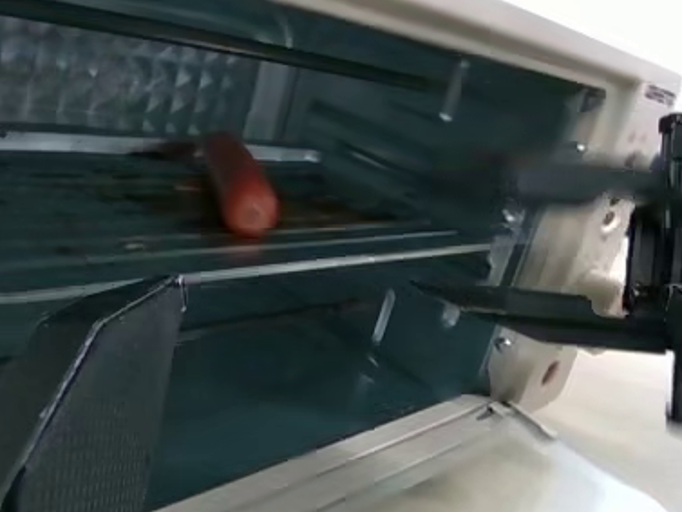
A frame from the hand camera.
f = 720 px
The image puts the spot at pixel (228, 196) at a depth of 0.26 m.
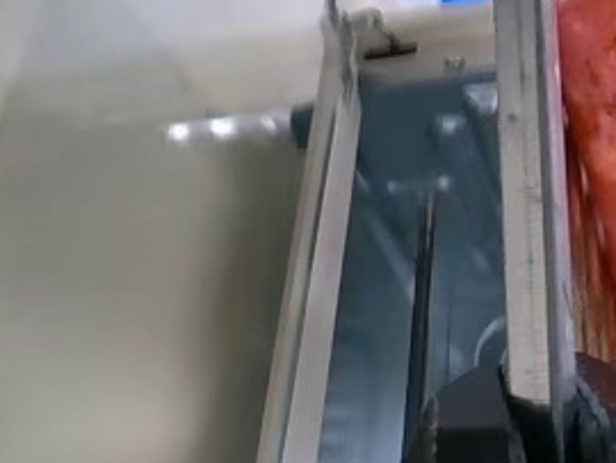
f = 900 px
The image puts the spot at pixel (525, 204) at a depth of 0.09 m.
